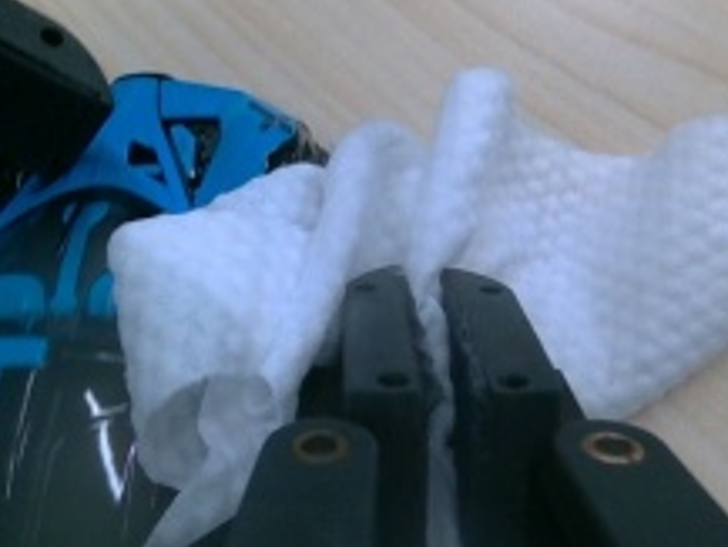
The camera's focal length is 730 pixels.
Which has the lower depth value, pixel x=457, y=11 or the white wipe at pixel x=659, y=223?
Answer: It's the white wipe at pixel x=659, y=223.
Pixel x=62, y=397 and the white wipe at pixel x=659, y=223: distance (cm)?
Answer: I get 7.9 cm.
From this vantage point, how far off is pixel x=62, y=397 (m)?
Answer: Looks like 0.078 m.
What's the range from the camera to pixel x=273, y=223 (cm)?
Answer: Pixel x=273, y=223 sits about 8.9 cm away.
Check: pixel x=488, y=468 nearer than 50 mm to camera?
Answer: No.
